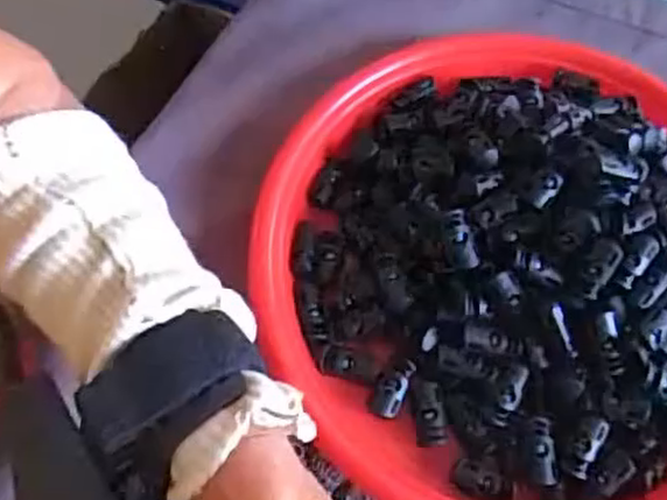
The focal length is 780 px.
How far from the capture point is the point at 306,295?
14.68 inches

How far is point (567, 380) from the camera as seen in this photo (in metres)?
0.340

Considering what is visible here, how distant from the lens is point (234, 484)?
241 millimetres

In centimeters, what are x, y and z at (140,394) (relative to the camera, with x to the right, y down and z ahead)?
(-5.8, 4.3, 25.2)

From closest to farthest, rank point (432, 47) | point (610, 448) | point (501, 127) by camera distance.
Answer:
point (610, 448) → point (501, 127) → point (432, 47)

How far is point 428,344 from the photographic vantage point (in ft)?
1.161

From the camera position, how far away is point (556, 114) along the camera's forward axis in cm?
38.0

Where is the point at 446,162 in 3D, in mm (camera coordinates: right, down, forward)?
(55, -43, 378)

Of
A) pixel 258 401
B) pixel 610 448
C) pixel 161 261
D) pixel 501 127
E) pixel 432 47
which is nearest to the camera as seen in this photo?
pixel 258 401

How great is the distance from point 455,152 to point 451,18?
12.4 centimetres

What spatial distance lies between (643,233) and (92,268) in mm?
236

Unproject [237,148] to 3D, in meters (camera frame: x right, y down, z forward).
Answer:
(-0.051, -0.055, 0.423)

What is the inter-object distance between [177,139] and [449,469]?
217 mm

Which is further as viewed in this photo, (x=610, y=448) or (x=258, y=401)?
(x=610, y=448)

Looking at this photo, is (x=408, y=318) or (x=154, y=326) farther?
(x=408, y=318)

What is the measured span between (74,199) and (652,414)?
24.9 cm

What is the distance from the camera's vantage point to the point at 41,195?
0.912 feet

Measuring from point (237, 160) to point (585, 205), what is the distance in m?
0.183

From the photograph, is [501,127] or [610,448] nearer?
[610,448]

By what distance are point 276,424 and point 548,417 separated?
145 mm

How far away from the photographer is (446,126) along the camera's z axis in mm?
391

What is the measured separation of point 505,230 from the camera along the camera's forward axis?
35.7cm

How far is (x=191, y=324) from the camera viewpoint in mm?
264
